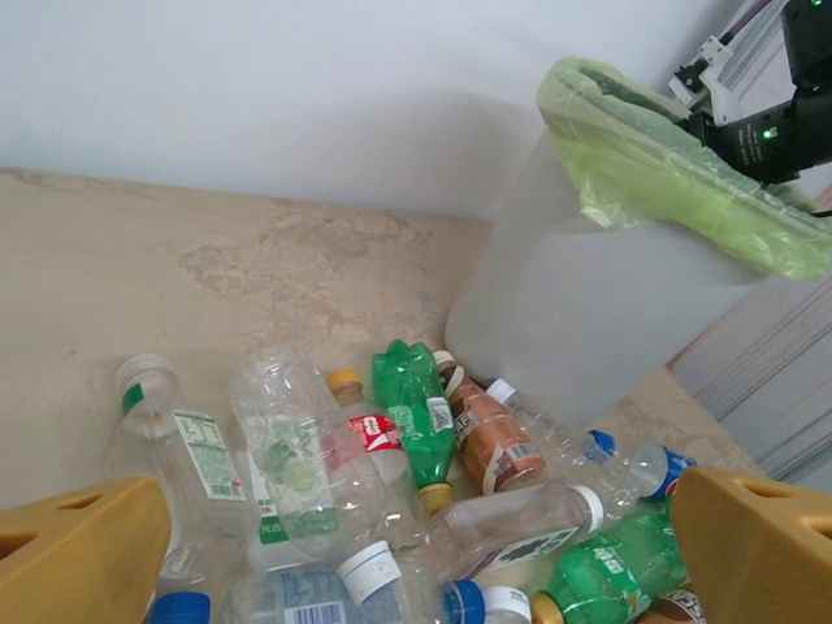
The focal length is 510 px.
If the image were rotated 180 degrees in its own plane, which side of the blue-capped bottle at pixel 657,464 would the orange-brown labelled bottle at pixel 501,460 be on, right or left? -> right
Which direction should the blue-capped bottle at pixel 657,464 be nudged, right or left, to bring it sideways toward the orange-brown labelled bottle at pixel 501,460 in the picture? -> left
